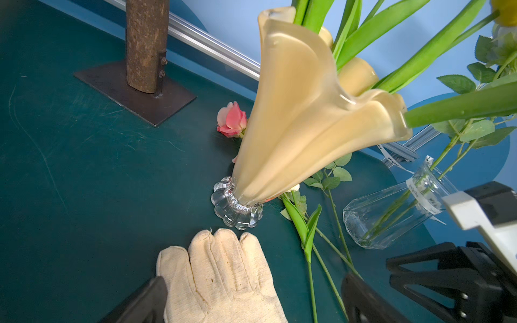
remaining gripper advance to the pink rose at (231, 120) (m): 0.285
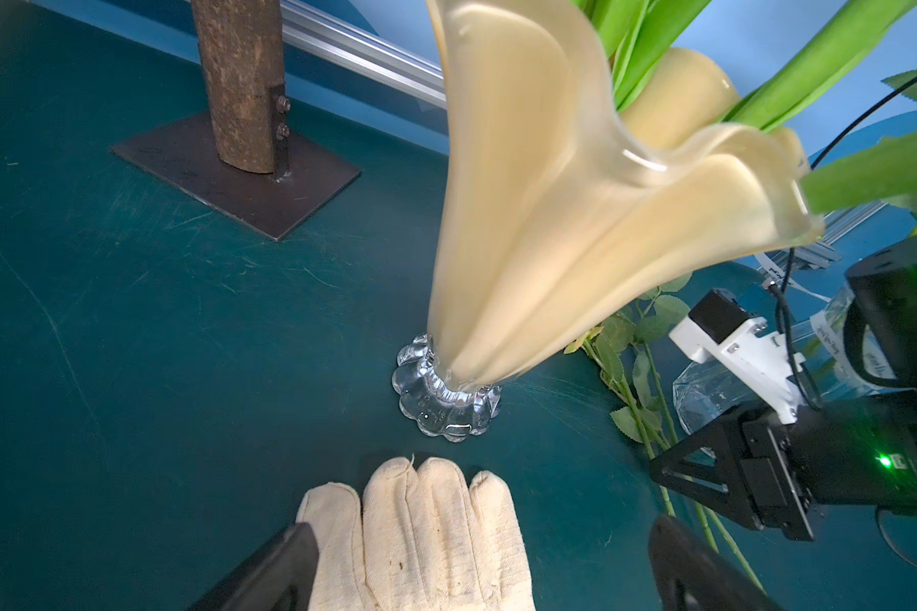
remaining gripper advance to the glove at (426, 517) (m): 0.073
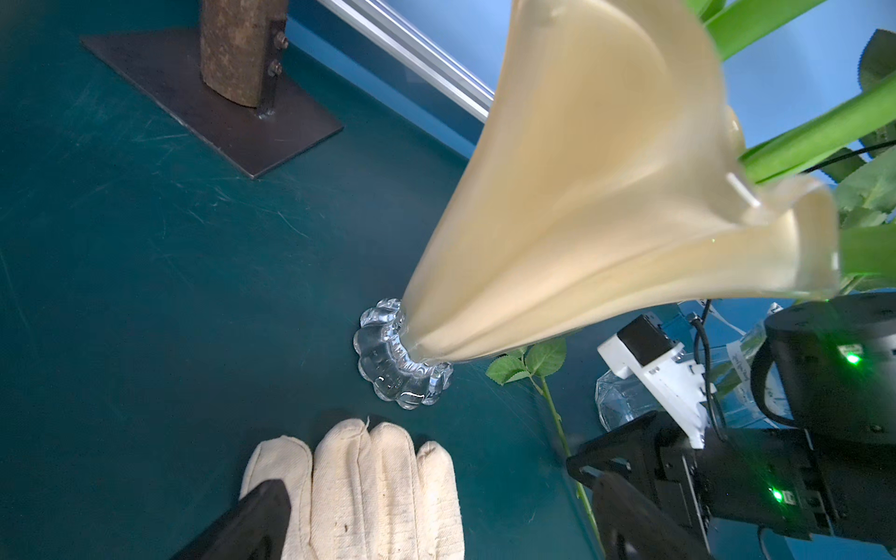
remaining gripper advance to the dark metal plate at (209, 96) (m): 0.241
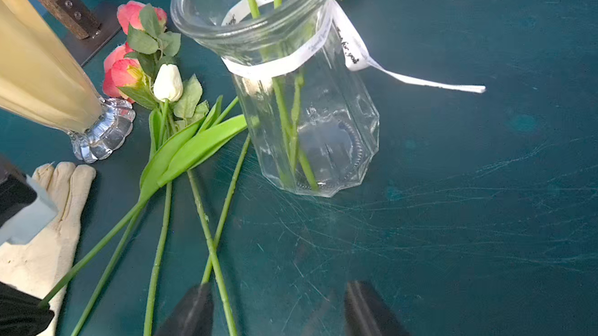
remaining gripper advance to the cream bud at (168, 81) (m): 0.301
